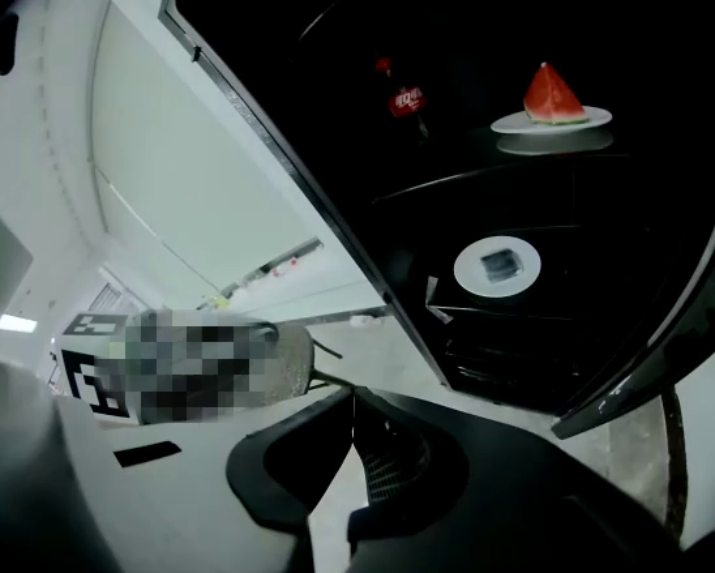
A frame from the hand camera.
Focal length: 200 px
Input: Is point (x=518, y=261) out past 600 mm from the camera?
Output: No.
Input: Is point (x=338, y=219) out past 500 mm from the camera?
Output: No.
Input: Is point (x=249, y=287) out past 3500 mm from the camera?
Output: No.
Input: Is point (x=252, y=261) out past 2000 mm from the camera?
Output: No.
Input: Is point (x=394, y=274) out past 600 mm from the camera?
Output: No.
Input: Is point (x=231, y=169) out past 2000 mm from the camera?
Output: No.
